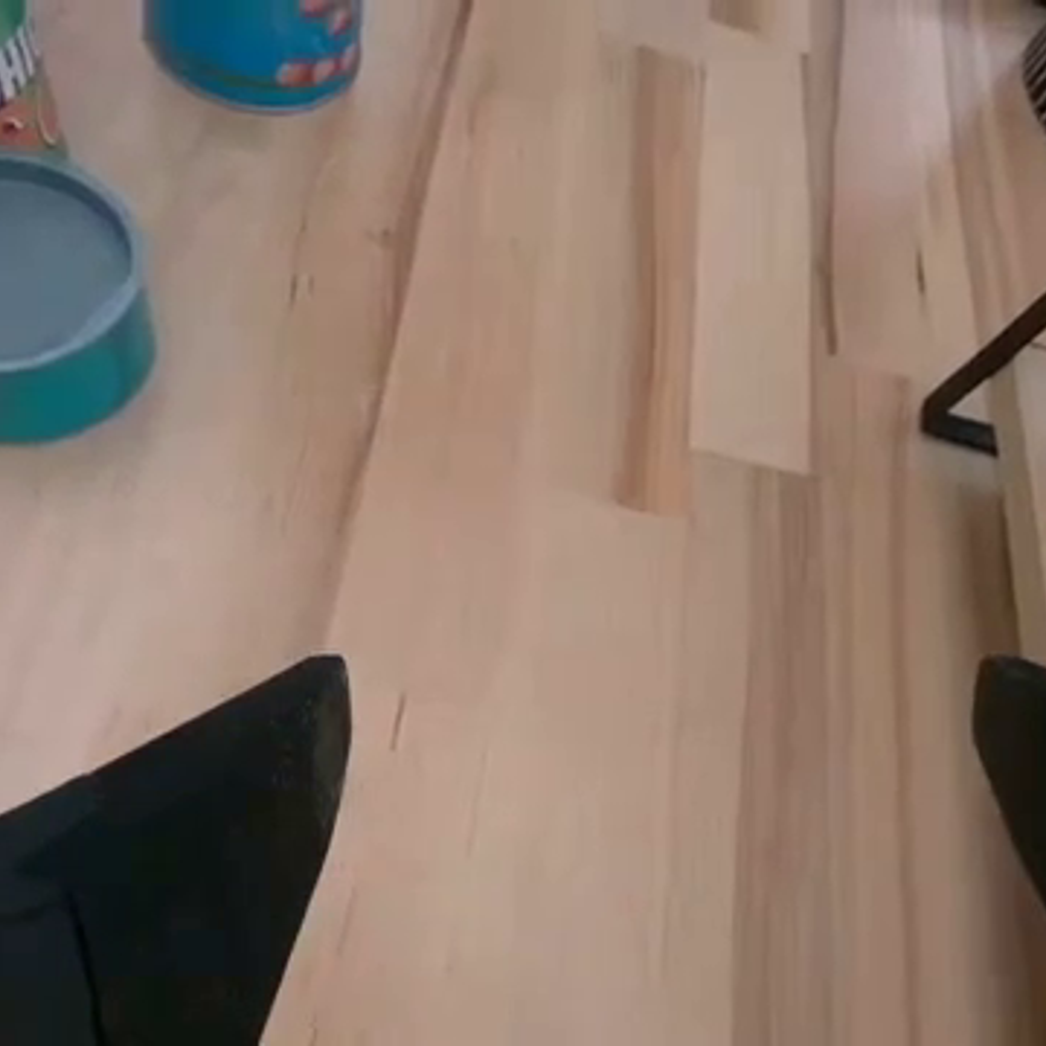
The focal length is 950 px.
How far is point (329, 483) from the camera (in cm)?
25.3
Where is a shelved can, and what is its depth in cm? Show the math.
Position in the image: (262, 53)
Opposite edges: (155, 55), (358, 55)
Apparent size = 358 - 155 = 203 px
Actual size ≈ 6.2 cm
Depth = focal length · actual size / apparent size = 950 · 6.2 / 203 = 29.0 cm
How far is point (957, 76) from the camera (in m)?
0.422
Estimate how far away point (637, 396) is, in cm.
29.5
